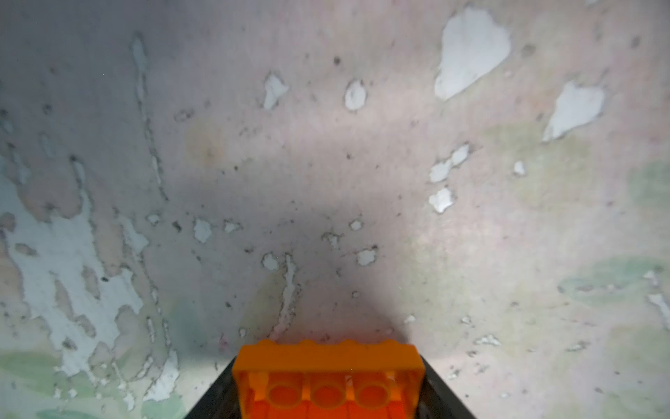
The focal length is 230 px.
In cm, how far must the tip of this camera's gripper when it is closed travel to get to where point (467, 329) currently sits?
5.9

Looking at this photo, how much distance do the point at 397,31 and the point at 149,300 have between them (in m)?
0.12

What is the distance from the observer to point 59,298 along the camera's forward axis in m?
0.09

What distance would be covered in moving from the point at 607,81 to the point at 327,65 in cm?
7.8

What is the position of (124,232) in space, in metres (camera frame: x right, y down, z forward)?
(-0.070, 0.001, 0.082)

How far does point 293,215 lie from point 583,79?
9.1 centimetres

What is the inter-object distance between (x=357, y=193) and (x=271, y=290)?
47mm

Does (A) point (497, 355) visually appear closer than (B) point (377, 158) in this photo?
No

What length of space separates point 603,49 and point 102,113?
5.52 inches

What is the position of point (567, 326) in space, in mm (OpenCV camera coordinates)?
(97, 37, 94)

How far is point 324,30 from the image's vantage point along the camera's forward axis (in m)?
0.06

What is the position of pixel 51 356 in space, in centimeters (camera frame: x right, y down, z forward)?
(-12.0, 5.2, 10.2)

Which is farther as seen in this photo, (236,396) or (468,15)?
(236,396)

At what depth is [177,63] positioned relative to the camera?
65mm

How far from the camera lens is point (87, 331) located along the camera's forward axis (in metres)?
0.10

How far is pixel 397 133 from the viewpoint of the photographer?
0.231 ft

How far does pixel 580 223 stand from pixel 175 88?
13.4 cm

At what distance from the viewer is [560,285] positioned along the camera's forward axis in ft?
0.29

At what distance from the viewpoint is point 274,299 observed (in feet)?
0.30

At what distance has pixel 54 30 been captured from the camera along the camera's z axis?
6.3 cm

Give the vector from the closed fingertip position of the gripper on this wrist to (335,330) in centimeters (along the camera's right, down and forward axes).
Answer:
(0.4, -1.2, 0.2)

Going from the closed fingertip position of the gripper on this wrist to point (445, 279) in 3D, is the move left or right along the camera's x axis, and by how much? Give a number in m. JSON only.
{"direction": "right", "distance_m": 0.045}

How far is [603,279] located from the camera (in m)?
0.09

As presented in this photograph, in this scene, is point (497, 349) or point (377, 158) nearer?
point (377, 158)

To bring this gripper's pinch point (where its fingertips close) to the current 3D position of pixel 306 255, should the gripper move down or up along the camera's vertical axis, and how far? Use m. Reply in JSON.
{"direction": "up", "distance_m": 0.042}
